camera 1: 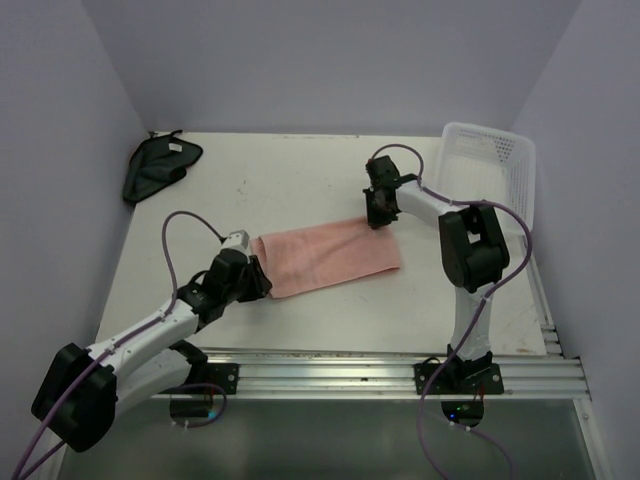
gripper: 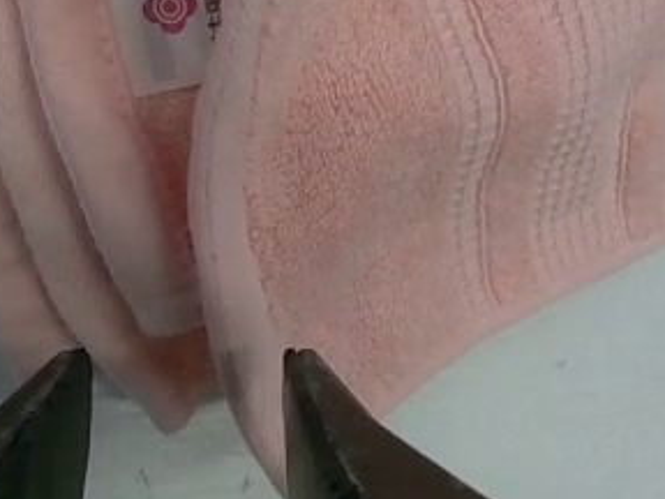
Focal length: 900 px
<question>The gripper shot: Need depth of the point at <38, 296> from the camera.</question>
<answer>Around 0.167m.</answer>
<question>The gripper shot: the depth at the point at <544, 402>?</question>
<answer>The depth is 0.239m.</answer>
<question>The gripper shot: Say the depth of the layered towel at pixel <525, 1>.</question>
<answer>0.187m, roughly.</answer>
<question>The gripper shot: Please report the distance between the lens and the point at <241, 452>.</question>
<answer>The camera is 0.197m from the point at <241, 452>.</answer>
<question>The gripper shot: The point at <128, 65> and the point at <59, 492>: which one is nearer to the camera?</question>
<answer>It's the point at <59, 492>.</answer>
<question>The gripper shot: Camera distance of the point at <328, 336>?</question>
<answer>That's 0.182m.</answer>
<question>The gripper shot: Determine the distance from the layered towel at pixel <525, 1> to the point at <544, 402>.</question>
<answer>Around 0.105m, point to point.</answer>
